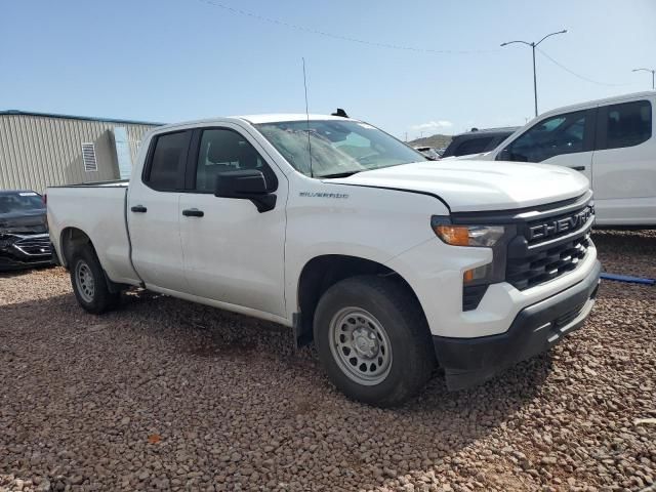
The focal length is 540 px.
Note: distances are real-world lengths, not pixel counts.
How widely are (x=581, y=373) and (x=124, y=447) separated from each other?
292 cm

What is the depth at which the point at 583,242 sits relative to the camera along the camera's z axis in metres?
3.55

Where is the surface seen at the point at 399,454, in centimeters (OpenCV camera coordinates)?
(38, 111, 290)

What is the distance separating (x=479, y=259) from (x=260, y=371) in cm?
203

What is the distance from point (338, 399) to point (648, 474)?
5.70ft

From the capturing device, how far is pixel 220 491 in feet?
8.80

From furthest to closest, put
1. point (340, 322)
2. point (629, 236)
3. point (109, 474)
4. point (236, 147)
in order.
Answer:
point (629, 236) > point (236, 147) > point (340, 322) > point (109, 474)

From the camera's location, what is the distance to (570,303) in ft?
10.3

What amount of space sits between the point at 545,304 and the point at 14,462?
3072 mm

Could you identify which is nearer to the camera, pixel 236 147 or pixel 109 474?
pixel 109 474

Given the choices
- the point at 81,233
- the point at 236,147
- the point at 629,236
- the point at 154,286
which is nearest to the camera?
the point at 236,147

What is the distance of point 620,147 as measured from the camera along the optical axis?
661 cm

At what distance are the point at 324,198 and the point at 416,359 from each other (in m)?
1.11

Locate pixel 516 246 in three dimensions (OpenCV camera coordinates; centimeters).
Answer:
(98, 0, 285)

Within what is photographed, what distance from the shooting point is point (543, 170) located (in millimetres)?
3562

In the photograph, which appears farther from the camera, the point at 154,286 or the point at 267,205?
the point at 154,286

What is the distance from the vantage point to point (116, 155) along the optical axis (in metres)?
23.6

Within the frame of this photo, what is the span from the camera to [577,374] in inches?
142

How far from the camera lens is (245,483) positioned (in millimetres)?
2732

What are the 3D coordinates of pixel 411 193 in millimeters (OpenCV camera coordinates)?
(458, -289, 2982)

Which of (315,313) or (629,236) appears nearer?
(315,313)

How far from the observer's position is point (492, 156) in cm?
738

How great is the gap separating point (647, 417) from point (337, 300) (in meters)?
1.86
